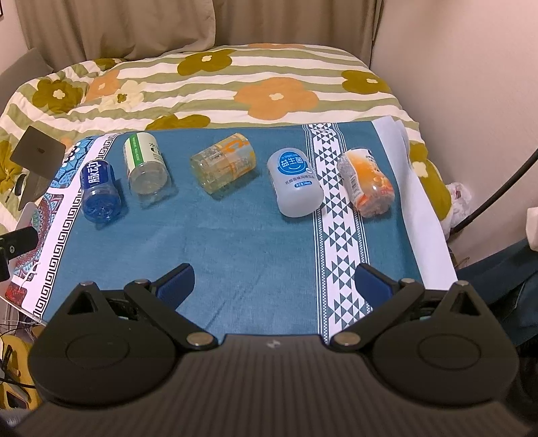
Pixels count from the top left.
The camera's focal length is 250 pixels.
To shift a digital zoom from framing the orange cup at (x=367, y=182) to framing the green-and-white cup at (x=145, y=168), which horizontal direction must the view pan in the image, right or left?
Answer: left
If this image were mirrored top-to-bottom, would the green-and-white cup at (x=145, y=168) then be to the right or left of the orange cup at (x=367, y=182)?
Answer: left
If the blue cup at (x=99, y=192) were turned to face the yellow cup at (x=223, y=163), would it be facing to the right or left in the photo?
Answer: right
Would choosing the blue cup at (x=99, y=192) be an error if the request was for whichever of the blue cup at (x=99, y=192) and the yellow cup at (x=223, y=163) is further right in the image?
Answer: yes
